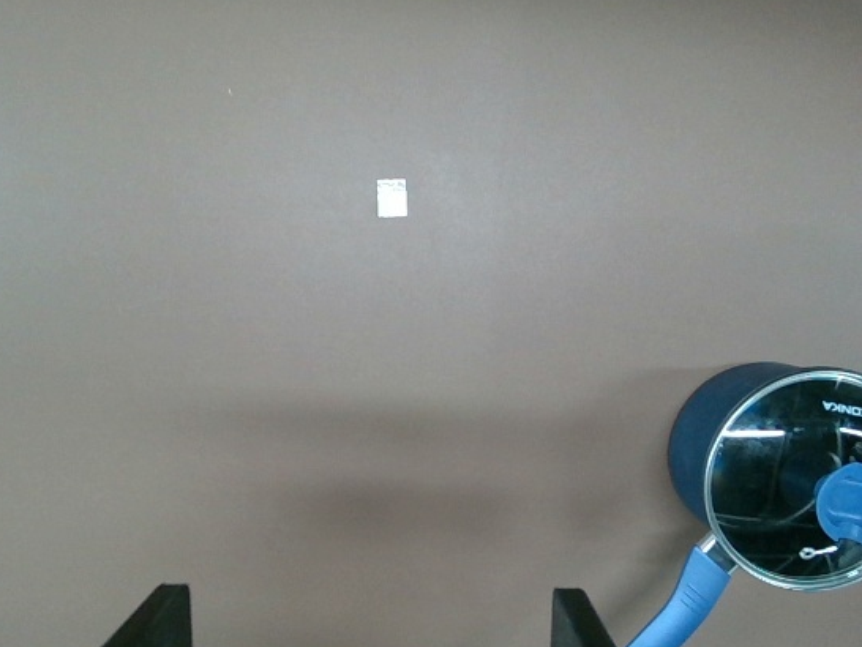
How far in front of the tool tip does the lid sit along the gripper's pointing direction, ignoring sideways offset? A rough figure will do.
About 298 millimeters along the axis.
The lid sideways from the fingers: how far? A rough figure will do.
Estimate: 313 millimeters to the right.
